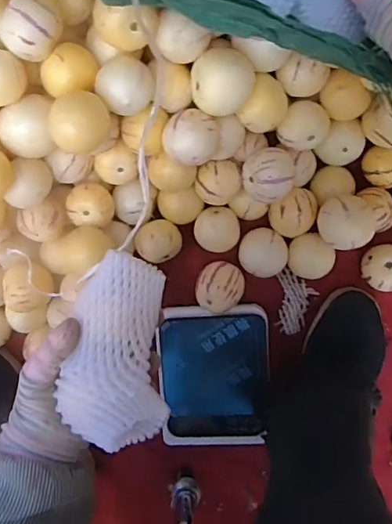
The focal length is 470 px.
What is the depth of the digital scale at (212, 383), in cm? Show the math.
Endpoints: (197, 306), (197, 446)
Real size ≈ 16.5 cm
Size in pixels = 446 - 306 = 140 px
Distance from the camera = focal length · real size / size in pixels = 470 · 16.5 / 140 = 55.4 cm
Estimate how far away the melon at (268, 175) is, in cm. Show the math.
Endpoints: (268, 147), (268, 204)
Real size ≈ 6.0 cm
Size in pixels = 204 - 147 = 57 px
Distance from the camera = focal length · real size / size in pixels = 470 · 6.0 / 57 = 49.5 cm
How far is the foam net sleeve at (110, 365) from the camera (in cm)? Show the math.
Endpoints: (108, 251), (111, 453)
Real size ≈ 14.7 cm
Size in pixels = √((111 - 108)² + (453 - 251)²) = 202 px
Distance from the camera = focal length · real size / size in pixels = 470 · 14.7 / 202 = 34.2 cm
